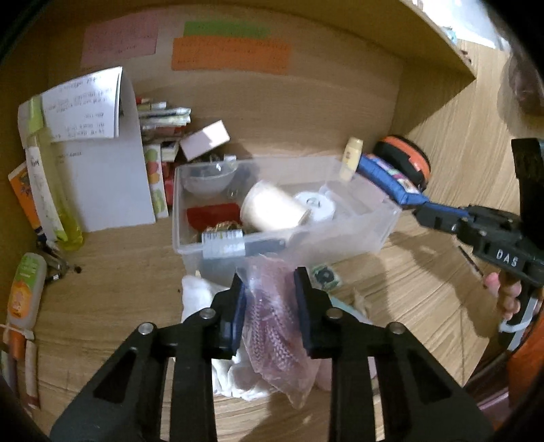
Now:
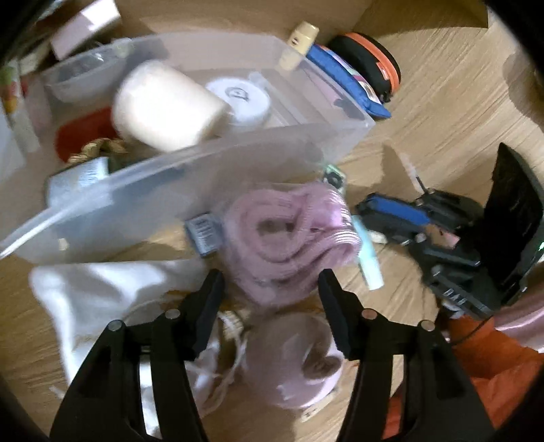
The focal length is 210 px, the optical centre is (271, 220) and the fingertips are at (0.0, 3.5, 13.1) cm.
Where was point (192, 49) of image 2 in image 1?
[282, 170]
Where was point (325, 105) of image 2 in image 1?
[373, 202]
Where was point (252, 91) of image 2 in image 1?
[322, 200]
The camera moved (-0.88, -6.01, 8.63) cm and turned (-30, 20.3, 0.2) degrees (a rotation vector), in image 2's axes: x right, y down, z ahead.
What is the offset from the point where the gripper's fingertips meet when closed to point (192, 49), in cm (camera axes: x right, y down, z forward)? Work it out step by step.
In image 1: (282, 170)
Lens distortion: too large to triangulate
Depth ≈ 14.8 cm
Right of the camera ≈ -8.1 cm
Down from the camera ≈ -17.4 cm
From the fingertips = (right, down, depth) - fingertips = (-8.1, -17.4, 14.8) - (0.0, 3.5, 13.1) = (-8.1, -20.9, 1.7) cm
Between the fingers? no
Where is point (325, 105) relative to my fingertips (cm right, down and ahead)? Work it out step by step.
In image 1: (373, 202)
Lens distortion: too large to triangulate
Depth ≈ 17.8 cm
Right of the camera ≈ 5.3 cm
Down from the camera ≈ -11.2 cm
From the fingertips = (right, down, depth) - fingertips = (5.3, -11.2, 17.8) - (0.0, 3.5, 13.1) = (5.3, -14.7, 4.7) cm
Between the fingers? no
